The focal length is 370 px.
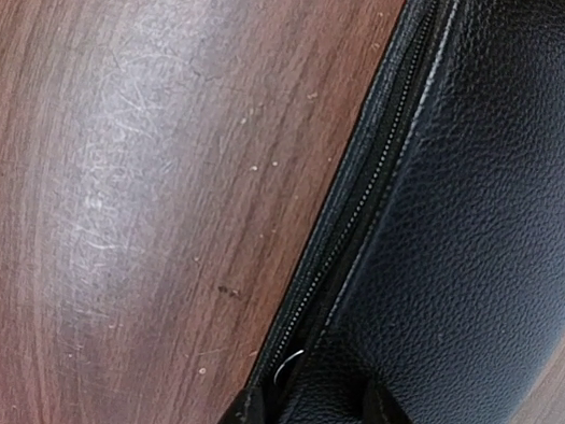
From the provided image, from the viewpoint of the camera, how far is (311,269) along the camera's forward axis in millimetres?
109

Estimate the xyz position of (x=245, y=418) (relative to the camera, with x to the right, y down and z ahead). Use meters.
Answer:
(-0.009, 0.048, 0.077)

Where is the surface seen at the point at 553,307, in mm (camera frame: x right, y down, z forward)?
(102, 37, 108)

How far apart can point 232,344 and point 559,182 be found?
122mm

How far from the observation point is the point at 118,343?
4.54 inches

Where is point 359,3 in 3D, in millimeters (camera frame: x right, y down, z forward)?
(24, -66, 101)

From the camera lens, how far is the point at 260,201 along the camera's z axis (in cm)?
11.1

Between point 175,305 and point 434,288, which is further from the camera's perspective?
point 175,305

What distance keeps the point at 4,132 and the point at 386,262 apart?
0.13 meters

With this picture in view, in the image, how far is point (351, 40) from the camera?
0.10m

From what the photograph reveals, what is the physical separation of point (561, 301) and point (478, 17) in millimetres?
109

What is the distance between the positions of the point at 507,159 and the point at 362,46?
0.183ft

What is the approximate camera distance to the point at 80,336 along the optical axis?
11.4cm

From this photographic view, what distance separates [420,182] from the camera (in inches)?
3.35

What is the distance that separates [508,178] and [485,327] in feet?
0.15

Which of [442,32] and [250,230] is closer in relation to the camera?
[442,32]

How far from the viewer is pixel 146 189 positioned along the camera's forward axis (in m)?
0.11

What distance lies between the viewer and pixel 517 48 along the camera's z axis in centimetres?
8.1

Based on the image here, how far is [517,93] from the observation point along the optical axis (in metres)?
0.08

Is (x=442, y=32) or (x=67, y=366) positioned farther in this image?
(x=67, y=366)
